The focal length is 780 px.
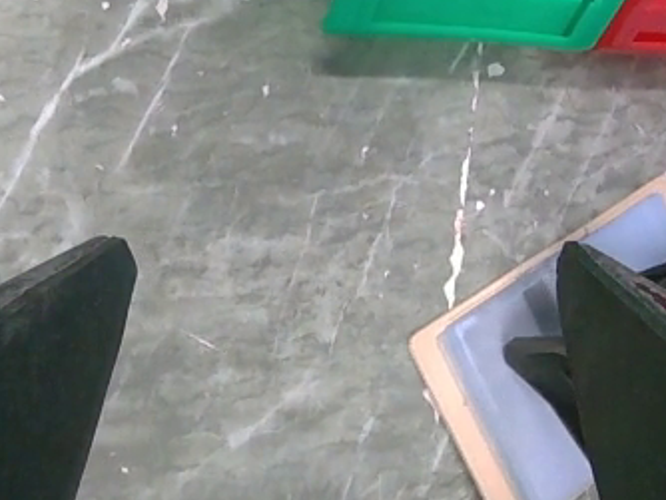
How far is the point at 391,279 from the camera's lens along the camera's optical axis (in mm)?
324

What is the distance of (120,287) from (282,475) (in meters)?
0.183

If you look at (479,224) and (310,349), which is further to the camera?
(479,224)

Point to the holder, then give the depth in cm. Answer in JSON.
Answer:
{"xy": [505, 431], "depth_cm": 34.6}

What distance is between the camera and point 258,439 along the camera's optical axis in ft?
1.007

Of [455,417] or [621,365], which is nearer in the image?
[621,365]

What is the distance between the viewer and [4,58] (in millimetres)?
265

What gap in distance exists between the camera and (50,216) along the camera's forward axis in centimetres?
27.4

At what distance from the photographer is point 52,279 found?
0.387ft

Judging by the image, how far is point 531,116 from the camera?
0.344 m

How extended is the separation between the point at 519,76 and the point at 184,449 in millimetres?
208

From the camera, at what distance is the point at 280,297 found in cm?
30.6

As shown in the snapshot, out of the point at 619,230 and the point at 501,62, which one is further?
the point at 619,230

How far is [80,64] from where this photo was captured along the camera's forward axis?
27.4 cm

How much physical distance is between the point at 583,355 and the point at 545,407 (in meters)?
0.232

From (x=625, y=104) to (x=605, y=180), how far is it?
0.039 meters

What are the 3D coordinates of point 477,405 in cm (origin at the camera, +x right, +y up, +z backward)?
(6.2, -6.6, -34.0)

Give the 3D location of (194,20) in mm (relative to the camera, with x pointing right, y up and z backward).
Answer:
(-52, 86, -287)
